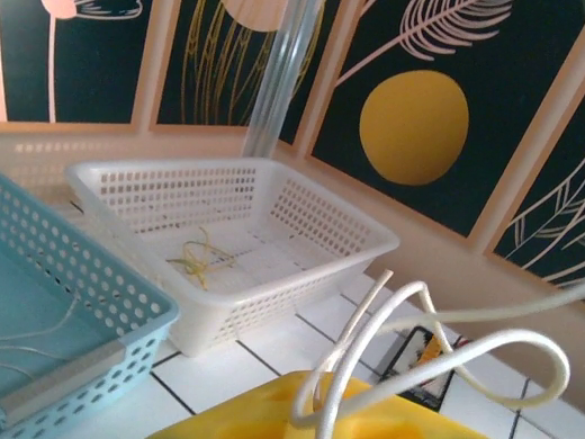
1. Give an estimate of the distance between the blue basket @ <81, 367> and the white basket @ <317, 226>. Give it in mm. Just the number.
429
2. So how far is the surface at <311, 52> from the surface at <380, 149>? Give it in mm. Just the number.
212
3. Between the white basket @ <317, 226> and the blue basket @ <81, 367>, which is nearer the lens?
blue basket
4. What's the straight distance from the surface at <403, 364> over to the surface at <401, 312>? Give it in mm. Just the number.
143
